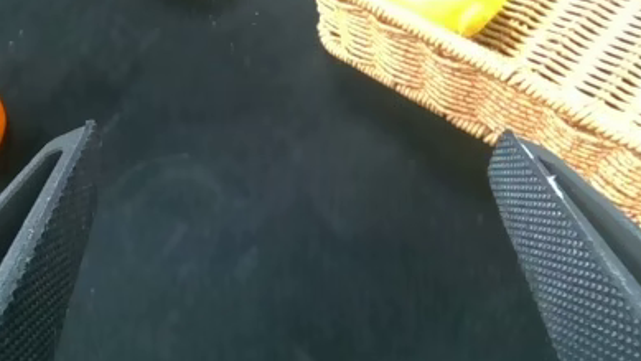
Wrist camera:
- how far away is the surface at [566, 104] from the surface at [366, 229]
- They're about 0.108 metres apart.
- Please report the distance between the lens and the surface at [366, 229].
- Approximately 0.277 metres.
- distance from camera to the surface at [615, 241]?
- I'd say 0.099 metres.
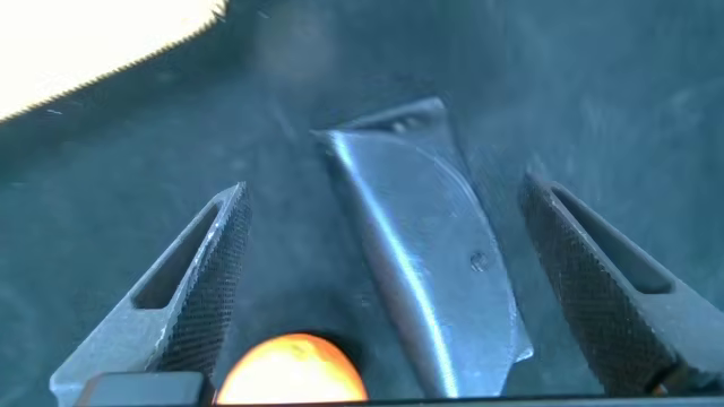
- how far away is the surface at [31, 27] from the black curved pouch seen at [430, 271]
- They're about 0.215 metres apart.
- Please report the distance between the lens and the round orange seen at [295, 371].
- Approximately 0.166 metres.
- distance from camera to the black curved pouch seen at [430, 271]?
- I'd say 0.166 metres.
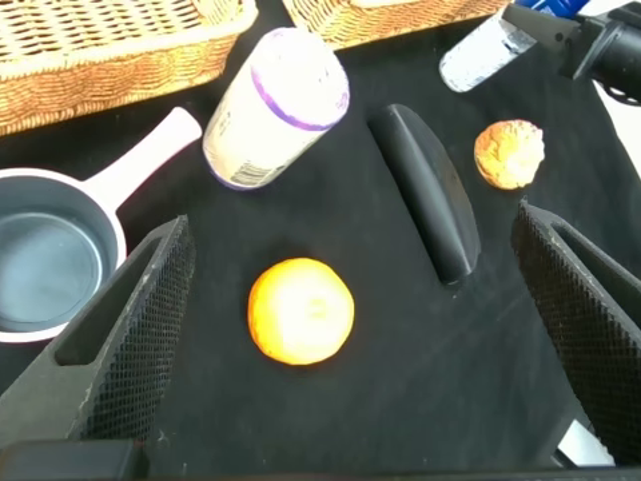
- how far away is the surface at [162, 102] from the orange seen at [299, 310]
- They're about 0.187 metres apart.
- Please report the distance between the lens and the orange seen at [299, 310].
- Approximately 0.284 metres.
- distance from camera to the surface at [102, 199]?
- I'd say 0.235 metres.
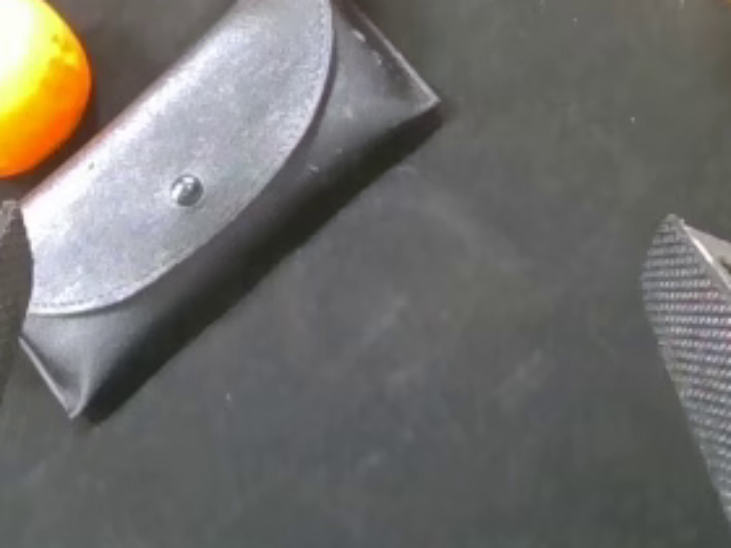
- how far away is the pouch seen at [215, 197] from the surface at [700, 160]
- They're about 0.143 metres apart.
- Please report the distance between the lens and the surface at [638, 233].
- Approximately 0.248 metres.
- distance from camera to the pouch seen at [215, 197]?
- I'd say 0.266 metres.
